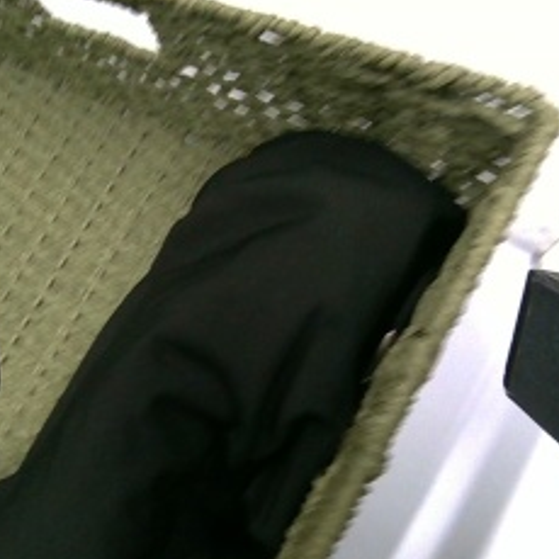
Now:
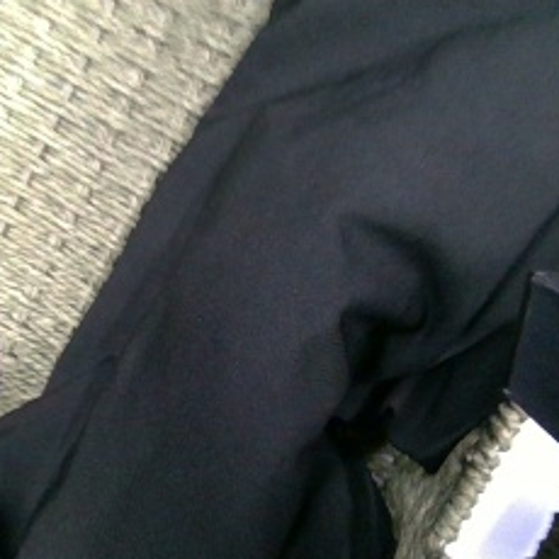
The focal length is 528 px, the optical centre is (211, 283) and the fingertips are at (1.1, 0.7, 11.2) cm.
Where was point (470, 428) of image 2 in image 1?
[291, 519]
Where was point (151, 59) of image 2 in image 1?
[119, 242]
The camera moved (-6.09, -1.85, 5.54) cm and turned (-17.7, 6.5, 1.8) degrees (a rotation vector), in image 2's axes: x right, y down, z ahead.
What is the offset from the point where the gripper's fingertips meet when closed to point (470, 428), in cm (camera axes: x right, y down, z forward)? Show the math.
In image 1: (291, 519)
Lens distortion: small
With the camera's turn undone = (291, 519) rotated by (17.7, -6.5, -1.8) degrees = (230, 339)
Parallax in x = 230 - 470 = -240 px
Pixels from centre = 230 - 211 = 19 px
Depth = (focal length * move right - pixels from centre * move ahead) / parallax = (528 * (-6.09) - 19 * 5.54) / (-240) = (-3215.52 - 105.26) / (-240) = -3320.78 / (-240) = 13.8 cm
Right of the camera = (x - centre x) * depth / focal length = (470 - 211) * 13.8 / 528 = 6.8 cm
Down from the camera = (y - centre y) * depth / focal length = (428 - 283) * 13.8 / 528 = 3.8 cm
From the fingertips = (right, down, depth) - fingertips = (6.8, 3.8, 13.8) - (1.1, 0.7, 11.2) = (5.7, 3.1, 2.6) cm
Is that point where the fingertips would close? no
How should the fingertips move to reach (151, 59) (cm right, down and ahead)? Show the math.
In image 1: (119, 242)
Lens distortion: small
With the camera's turn undone = (119, 242) rotated by (17.7, -6.5, -1.8) degrees = (41, 69)
Parallax in x = 41 - 151 = -110 px
Pixels from centre = 41 - 211 = -170 px
Depth = (focal length * move right - pixels from centre * move ahead) / parallax = (528 * (-6.09) - (-170) * 5.54) / (-110) = (-3215.52 - (-941.8)) / (-110) = -2273.72 / (-110) = 20.7 cm
Right of the camera = (x - centre x) * depth / focal length = (151 - 211) * 20.7 / 528 = -2.4 cm
Down from the camera = (y - centre y) * depth / focal length = (59 - 283) * 20.7 / 528 = -8.8 cm
From the fingertips = (right, down, depth) - fingertips = (-2.4, -8.8, 20.7) - (1.1, 0.7, 11.2) = (-3.5, -9.5, 9.5) cm
Is that point where the fingertips would close? no
